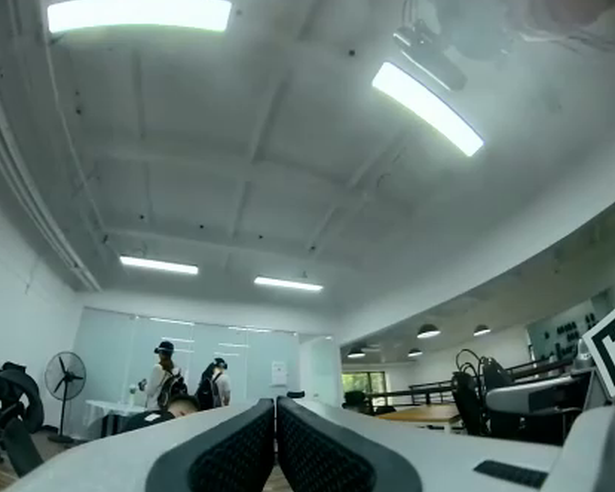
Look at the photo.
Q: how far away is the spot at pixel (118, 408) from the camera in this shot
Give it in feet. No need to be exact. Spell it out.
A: Six feet
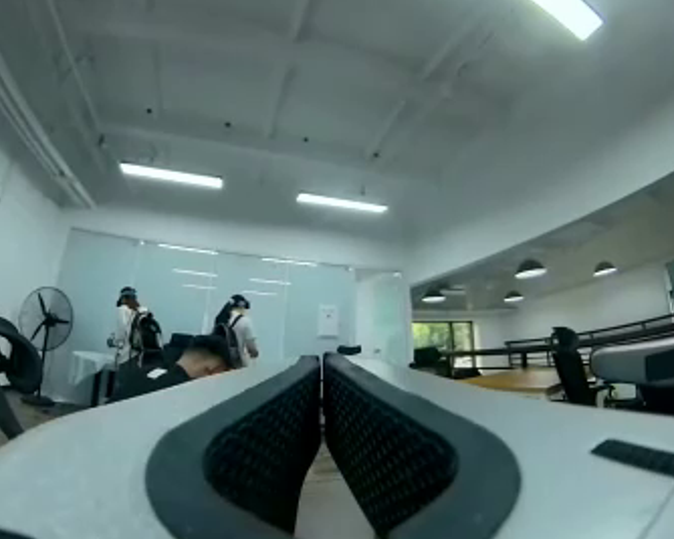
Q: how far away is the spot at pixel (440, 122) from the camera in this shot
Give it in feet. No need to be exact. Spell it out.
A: Twelve feet
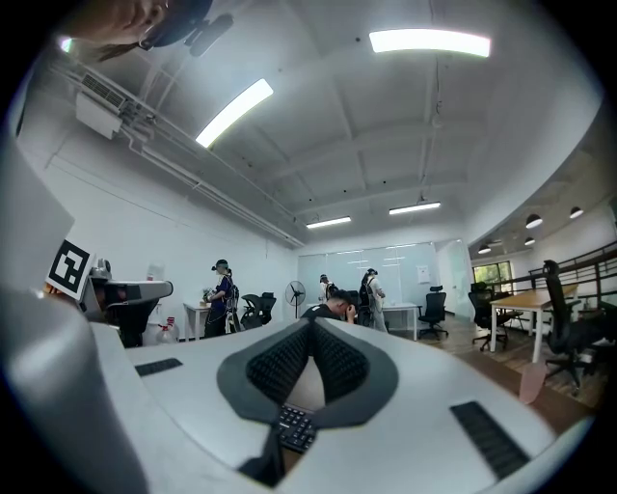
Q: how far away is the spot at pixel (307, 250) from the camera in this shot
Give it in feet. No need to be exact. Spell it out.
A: Seventeen feet
